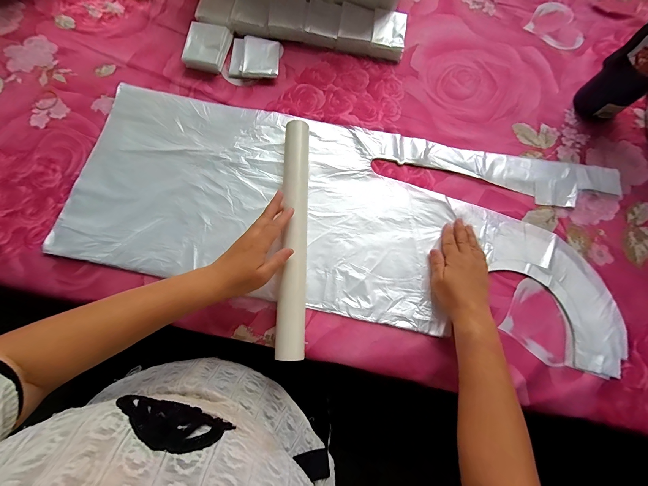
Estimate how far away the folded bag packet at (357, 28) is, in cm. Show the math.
Edge pixels: (359, 6), (351, 53)
Real size ≈ 9.1 cm
Size in pixels = sqrt((359 - 351)^2 + (53 - 6)^2) = 48 px
Focal length ≈ 280 px
Distance = focal length * real size / size in pixels = 280 * 9.1 / 48 = 53.1 cm
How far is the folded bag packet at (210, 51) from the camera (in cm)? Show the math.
Edge pixels: (213, 24), (200, 70)
Real size ≈ 8.6 cm
Size in pixels = sqrt((213 - 200)^2 + (70 - 24)^2) = 48 px
Distance = focal length * real size / size in pixels = 280 * 8.6 / 48 = 50.2 cm
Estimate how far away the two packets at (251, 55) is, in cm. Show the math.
Edge pixels: (230, 57), (279, 57)
Real size ≈ 9.1 cm
Size in pixels = 279 - 230 = 49 px
Distance = focal length * real size / size in pixels = 280 * 9.1 / 49 = 52.0 cm
